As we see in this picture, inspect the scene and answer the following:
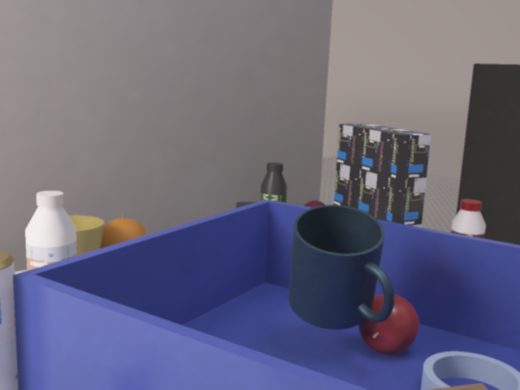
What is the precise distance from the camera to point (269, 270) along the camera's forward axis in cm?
82.7

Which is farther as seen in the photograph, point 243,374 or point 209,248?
point 209,248

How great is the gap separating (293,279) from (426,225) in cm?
349.1

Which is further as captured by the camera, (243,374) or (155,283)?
(155,283)

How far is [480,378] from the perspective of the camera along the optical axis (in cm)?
58.7

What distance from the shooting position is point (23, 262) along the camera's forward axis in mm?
908

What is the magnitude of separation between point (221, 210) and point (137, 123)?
24.3 cm

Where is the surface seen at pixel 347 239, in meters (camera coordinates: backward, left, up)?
(-0.634, -0.094, -0.048)

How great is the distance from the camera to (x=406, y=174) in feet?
2.970

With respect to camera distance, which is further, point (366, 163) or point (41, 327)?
point (366, 163)

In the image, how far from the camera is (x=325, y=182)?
5.286m

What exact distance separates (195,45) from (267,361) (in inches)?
29.65

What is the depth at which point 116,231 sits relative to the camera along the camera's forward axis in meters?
0.858

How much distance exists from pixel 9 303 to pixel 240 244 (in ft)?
1.078

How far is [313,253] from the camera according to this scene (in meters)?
0.554

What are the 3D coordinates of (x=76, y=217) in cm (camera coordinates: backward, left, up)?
(-84.8, 26.4, -3.2)

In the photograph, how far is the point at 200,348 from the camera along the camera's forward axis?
39.1cm
